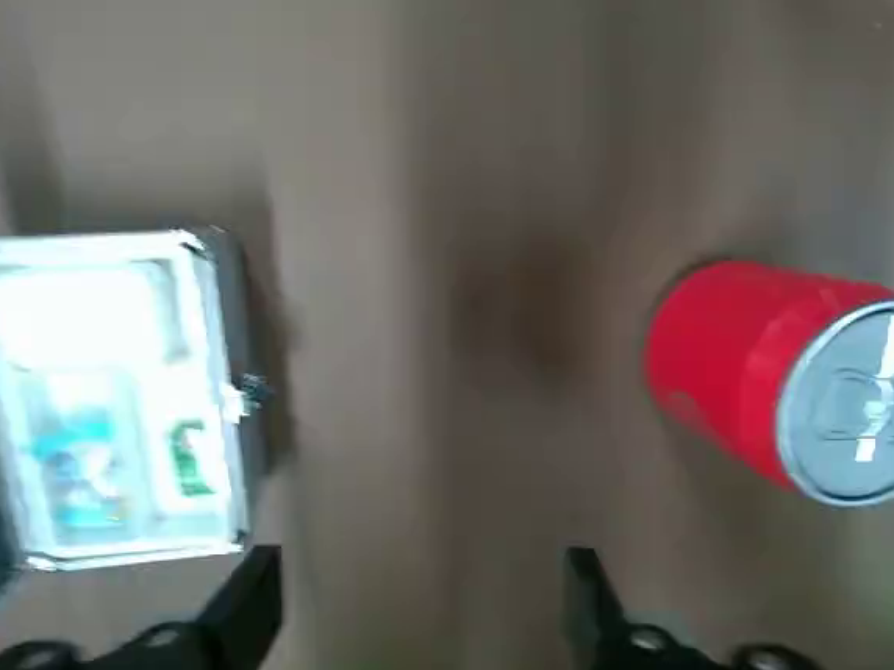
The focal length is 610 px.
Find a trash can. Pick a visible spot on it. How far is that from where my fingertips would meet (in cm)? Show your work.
Where the fingertips would meet: at (426, 566), depth ≈ 15.6 cm
Trash can: at (785, 395), depth ≈ 44.9 cm
Forward = object depth - fingertip depth = 44.9 - 15.6 = 29.3 cm
Right of the fingertips ≈ 25.1 cm
Down from the fingertips ≈ -3.1 cm
Distance = sqrt(forward^2 + right^2 + down^2) = sqrt(29.3^2 + 25.1^2 + (-3.1)^2) = 38.7 cm
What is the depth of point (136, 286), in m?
0.434
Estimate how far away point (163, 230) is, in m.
0.525
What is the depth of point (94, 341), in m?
0.439
